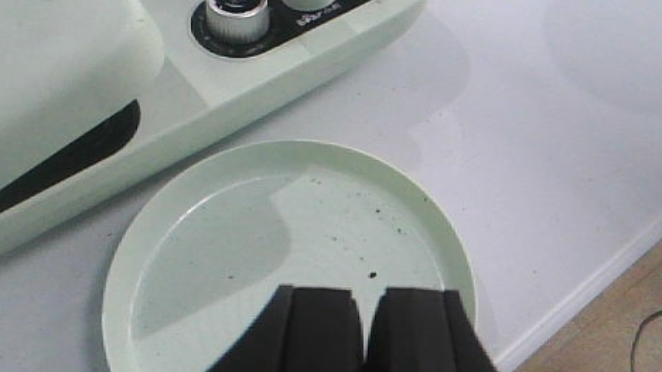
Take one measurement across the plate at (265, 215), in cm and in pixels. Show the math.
Actual span ≈ 18.0 cm
Edge pixels: (104, 308), (438, 208)
Apparent span = √((438 - 104)² + (308 - 208)²) = 349 px
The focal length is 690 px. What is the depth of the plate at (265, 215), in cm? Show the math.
Distance from the camera = focal length · actual span / apparent span = 690 · 18.0 / 349 = 35.6 cm
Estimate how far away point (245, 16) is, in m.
0.37
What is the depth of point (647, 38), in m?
0.51
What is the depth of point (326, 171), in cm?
40.6
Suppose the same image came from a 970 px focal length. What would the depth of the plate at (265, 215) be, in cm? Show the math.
Distance from the camera = focal length · actual span / apparent span = 970 · 18.0 / 349 = 50.0 cm
